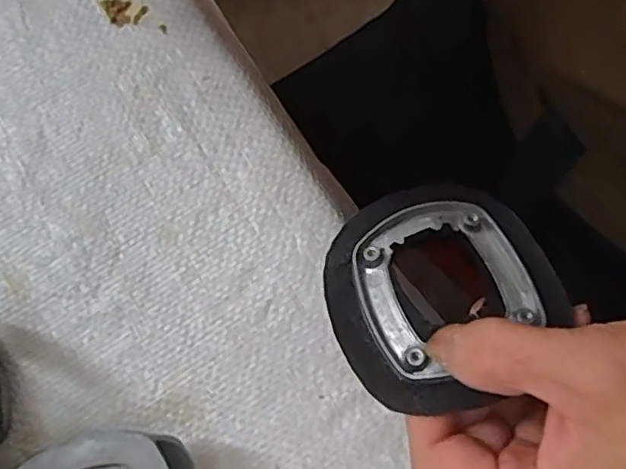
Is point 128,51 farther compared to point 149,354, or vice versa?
point 128,51

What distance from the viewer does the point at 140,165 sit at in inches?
10.79

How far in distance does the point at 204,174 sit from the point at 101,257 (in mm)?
56

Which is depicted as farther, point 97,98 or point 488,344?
point 97,98

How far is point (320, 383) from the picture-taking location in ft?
0.812

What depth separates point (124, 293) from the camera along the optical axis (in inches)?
10.26

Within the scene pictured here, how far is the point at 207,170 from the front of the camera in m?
0.271

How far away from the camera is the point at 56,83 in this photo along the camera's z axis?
0.933 feet

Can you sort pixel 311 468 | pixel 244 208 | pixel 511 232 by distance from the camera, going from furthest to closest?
pixel 244 208
pixel 311 468
pixel 511 232

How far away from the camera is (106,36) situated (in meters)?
0.287

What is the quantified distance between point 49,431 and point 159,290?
70 millimetres

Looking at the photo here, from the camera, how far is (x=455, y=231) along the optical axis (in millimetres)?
212

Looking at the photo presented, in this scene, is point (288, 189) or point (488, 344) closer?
point (488, 344)

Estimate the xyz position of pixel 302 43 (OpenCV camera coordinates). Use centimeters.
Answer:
(-1.8, -33.3, 105.8)

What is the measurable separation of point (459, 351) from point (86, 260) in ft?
0.548

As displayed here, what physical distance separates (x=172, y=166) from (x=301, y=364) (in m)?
0.104

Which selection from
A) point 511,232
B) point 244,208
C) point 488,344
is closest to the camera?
point 488,344

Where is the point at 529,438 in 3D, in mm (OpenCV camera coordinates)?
(70, 66, 193)

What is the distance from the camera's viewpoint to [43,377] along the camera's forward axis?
0.255m

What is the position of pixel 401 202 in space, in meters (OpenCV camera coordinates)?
(0.033, -0.012, 0.222)

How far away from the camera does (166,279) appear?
0.856ft

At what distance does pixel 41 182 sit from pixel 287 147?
0.360ft

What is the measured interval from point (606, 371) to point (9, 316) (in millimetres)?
230
